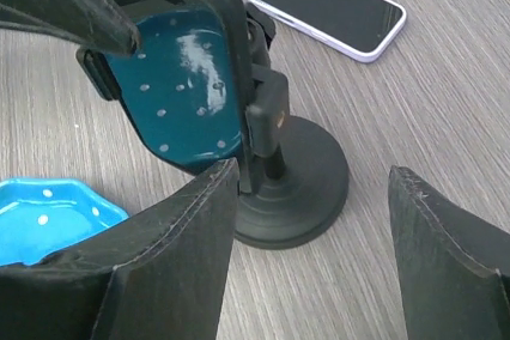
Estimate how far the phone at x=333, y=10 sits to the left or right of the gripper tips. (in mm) It's 14 millimetres right.
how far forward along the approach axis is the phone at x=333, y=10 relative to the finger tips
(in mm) Roughly 293 millimetres.
